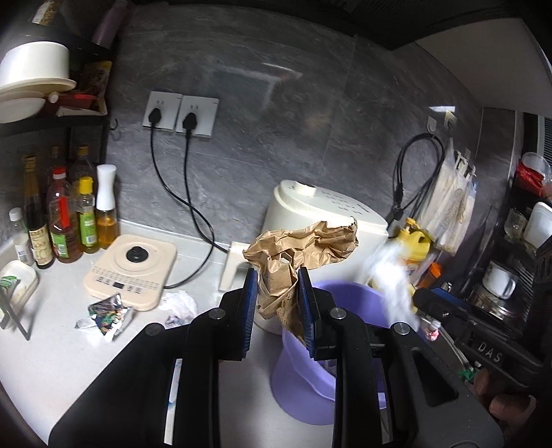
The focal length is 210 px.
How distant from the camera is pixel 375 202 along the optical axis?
52.9cm

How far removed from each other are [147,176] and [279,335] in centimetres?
46.2

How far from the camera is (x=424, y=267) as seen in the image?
1.900ft

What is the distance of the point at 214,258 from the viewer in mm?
525

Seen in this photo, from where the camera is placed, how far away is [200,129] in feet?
1.340

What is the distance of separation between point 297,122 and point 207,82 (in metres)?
0.224

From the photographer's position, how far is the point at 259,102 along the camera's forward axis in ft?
1.344

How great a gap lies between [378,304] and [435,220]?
0.386 m

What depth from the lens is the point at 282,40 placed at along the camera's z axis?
352 millimetres

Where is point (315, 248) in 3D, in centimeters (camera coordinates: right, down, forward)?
(2.8, 1.9, 14.5)

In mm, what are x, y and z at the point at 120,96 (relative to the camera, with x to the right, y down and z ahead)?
(-381, -308, 348)

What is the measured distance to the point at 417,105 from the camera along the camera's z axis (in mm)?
429

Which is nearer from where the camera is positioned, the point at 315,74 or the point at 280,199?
the point at 280,199

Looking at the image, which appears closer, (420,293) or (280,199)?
(420,293)

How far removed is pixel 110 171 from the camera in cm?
35.9

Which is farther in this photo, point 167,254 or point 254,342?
point 167,254

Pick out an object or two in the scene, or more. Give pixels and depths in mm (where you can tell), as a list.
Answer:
- foil wrapper (106, 312): 233 mm
- cream appliance (321, 217)
- purple bin (303, 389): 172 mm
- flat cream cooker (132, 268): 364 mm
- crumpled brown paper bag (303, 248): 138 mm
- white crumpled wrapper (179, 305): 345 mm

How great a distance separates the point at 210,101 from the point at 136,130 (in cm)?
19.7
